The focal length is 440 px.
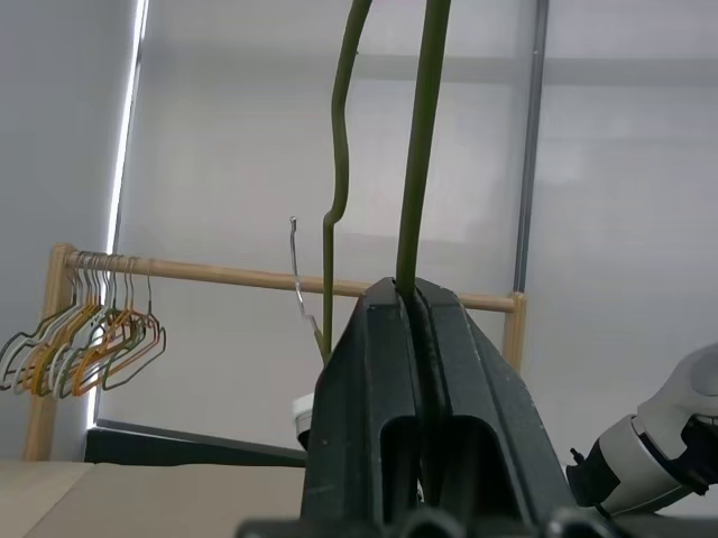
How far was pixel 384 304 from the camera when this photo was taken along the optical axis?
78 millimetres

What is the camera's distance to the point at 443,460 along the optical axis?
0.213ft

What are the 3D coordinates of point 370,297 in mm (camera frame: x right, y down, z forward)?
(2, 5, 82)

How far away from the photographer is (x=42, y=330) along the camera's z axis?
64.1 centimetres

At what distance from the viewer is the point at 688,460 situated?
0.295 meters

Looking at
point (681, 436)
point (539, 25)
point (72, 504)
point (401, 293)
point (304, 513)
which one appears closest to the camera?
point (304, 513)

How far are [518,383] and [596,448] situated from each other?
346 millimetres

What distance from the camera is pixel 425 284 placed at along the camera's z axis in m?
0.084

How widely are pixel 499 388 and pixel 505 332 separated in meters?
0.730

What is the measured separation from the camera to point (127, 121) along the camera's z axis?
138.1cm

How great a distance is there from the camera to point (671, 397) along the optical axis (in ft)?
1.019

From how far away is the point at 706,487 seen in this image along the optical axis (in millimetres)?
292

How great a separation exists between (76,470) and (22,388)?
0.569 feet

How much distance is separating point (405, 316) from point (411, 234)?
1.7 centimetres

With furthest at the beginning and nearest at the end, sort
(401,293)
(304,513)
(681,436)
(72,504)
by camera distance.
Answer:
(72,504) → (681,436) → (401,293) → (304,513)

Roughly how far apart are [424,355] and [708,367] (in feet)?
1.066

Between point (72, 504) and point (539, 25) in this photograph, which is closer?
point (72, 504)

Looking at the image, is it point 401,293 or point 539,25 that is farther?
point 539,25

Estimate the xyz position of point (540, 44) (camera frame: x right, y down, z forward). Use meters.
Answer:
(0.539, -0.673, 1.295)

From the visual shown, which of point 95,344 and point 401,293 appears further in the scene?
point 95,344

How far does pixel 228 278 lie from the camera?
0.761m

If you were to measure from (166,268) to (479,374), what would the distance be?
73.2cm

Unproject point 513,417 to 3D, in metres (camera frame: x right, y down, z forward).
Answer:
(0.022, 0.021, 0.063)
